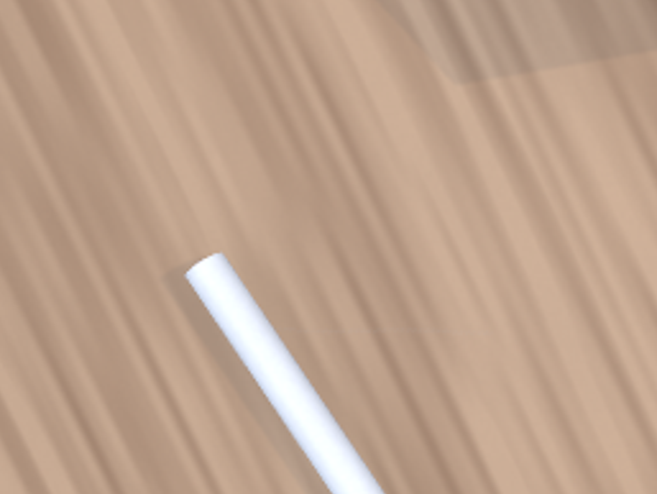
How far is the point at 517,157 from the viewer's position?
174 millimetres

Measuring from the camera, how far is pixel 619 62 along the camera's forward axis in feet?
0.558

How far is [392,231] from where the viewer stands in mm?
179

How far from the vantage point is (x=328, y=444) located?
0.175m

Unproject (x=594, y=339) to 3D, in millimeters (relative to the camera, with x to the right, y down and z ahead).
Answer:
(34, 12, 171)

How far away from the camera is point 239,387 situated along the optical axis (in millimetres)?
184

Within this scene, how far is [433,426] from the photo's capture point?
6.96 inches

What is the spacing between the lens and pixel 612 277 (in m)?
0.170

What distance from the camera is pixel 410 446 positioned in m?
0.178

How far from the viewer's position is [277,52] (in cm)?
18.3
